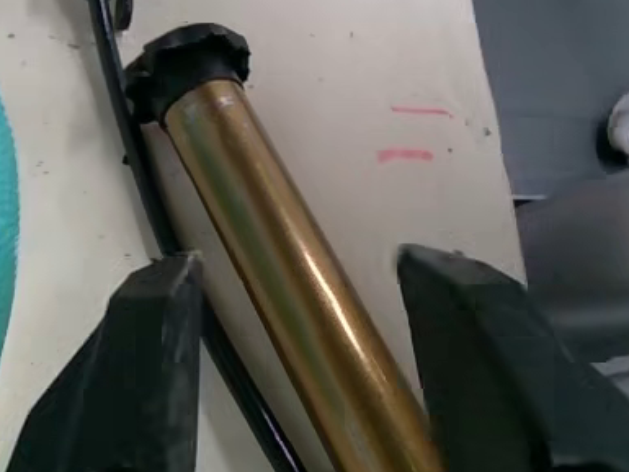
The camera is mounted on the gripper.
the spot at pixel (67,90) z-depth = 21.6 cm
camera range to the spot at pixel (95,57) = 22.3 cm
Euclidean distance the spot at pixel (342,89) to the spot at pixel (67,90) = 9.9 cm
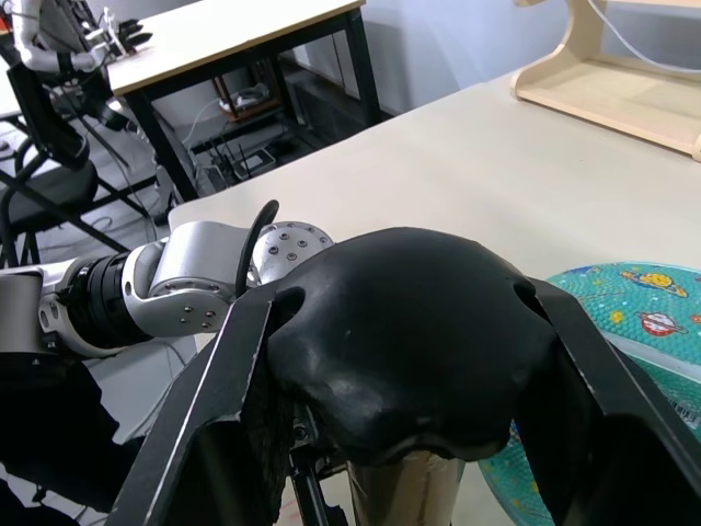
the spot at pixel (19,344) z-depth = 26.9 cm
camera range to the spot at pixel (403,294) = 6.5 cm
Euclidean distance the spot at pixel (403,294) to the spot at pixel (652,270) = 20.0 cm
